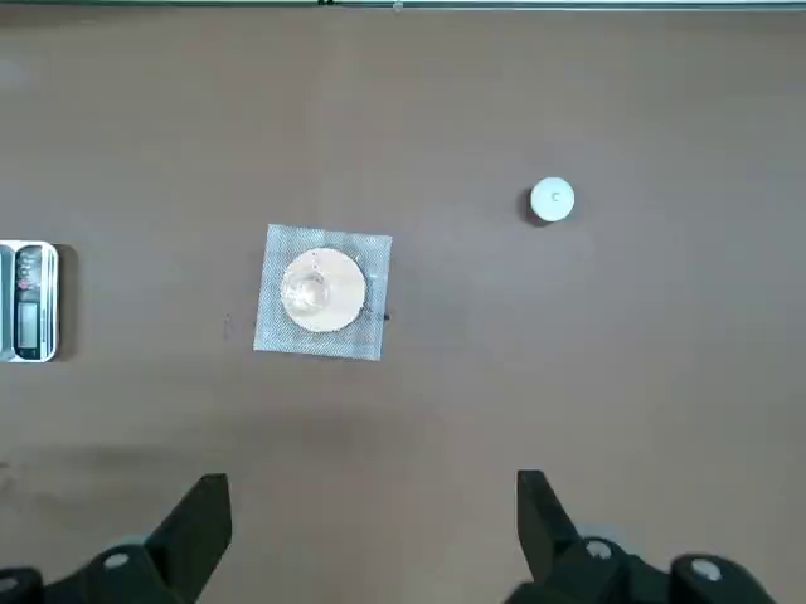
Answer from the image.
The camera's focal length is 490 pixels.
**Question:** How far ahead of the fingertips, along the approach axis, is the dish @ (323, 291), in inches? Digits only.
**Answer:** 12.9

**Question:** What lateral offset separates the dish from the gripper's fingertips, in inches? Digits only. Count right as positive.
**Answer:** -2.9

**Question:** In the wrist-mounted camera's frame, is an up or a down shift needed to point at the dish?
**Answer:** up

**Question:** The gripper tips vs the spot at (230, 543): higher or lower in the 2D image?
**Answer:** higher

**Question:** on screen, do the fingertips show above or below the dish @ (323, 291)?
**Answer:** below

